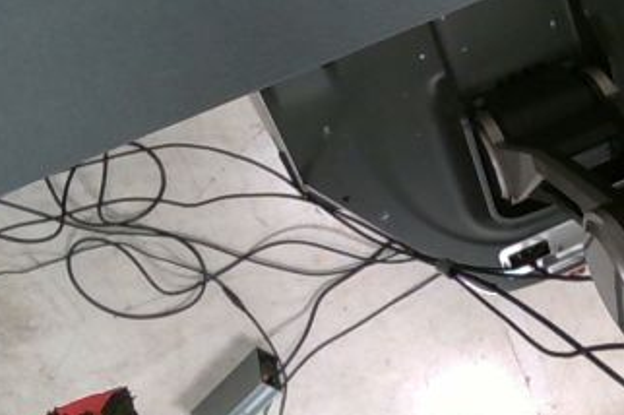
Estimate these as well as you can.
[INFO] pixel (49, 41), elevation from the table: 0 cm.
